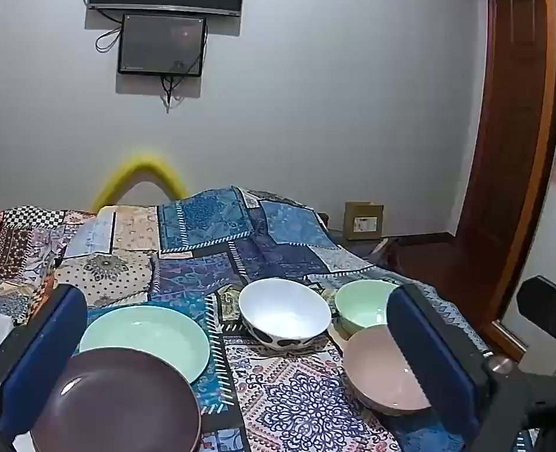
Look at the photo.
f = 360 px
What is the distance between the camera and the brown plate near (116, 419)?
[1] 21 inches [2] 13 inches [3] 8 inches [4] 32 inches
-> [2] 13 inches
Identify whichever of the spot at pixel (382, 382) and the spot at pixel (242, 428) lies farther from the camera.
[1] the spot at pixel (242, 428) [2] the spot at pixel (382, 382)
-> [2] the spot at pixel (382, 382)
For this image, determine the depth of the spot at pixel (465, 84).
[1] 84 inches [2] 121 inches
-> [1] 84 inches
Camera-wise, the spot at pixel (282, 347) or the spot at pixel (157, 34), which is closer?
[1] the spot at pixel (157, 34) [2] the spot at pixel (282, 347)
-> [2] the spot at pixel (282, 347)
Can you tell me whether the spot at pixel (403, 160) or the spot at pixel (147, 210) is closer to the camera?
[1] the spot at pixel (147, 210) [2] the spot at pixel (403, 160)
-> [1] the spot at pixel (147, 210)
